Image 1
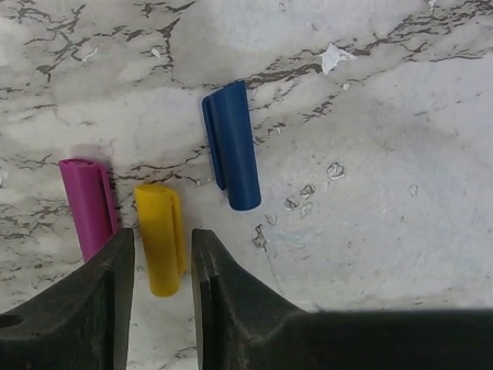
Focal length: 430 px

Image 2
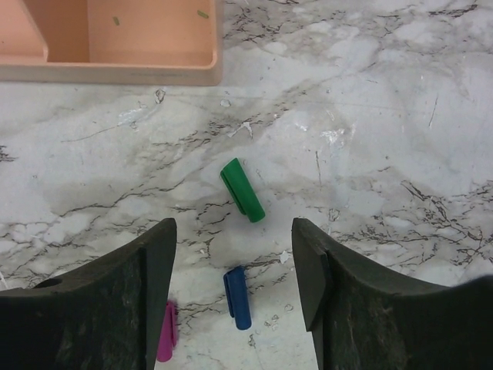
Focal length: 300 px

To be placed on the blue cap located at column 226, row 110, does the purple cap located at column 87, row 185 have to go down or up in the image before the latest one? up
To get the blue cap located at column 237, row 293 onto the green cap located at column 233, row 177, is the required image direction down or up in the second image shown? up
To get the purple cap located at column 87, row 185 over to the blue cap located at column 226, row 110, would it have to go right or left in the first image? right
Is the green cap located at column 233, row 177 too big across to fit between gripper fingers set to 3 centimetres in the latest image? no
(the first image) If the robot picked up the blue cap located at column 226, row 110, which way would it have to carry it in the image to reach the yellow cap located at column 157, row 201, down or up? down
